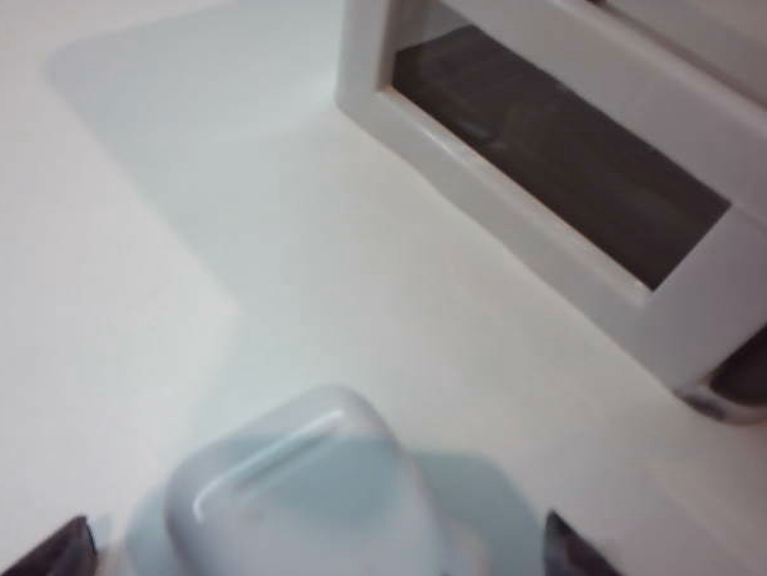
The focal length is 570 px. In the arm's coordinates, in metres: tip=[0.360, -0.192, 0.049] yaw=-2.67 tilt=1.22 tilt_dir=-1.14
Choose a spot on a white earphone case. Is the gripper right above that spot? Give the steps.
White earphone case: at (321, 509)
Where the gripper would land: (315, 538)
Error right in the image: about 0.000 m
Error up in the image: about 0.002 m
Image right, in the arm's axes = (cos(yaw), sin(yaw)) = (cos(-2.67), sin(-2.67)) = (-0.891, -0.454)
Image up, in the arm's axes = (-sin(yaw), cos(yaw)) = (0.454, -0.891)
Move = error right * image right + error up * image up = 0.000 * (-0.891, -0.454) + 0.002 * (0.454, -0.891) = (0.001, -0.002) m
Goal = tip + move = (0.360, -0.192) + (0.001, -0.002) = (0.361, -0.194) m
Distance to move = sqrt(0.001^2 + (-0.002)^2) = 0.002 m
Lined up (within 0.02 m)? 0.002 < 0.02, so yes
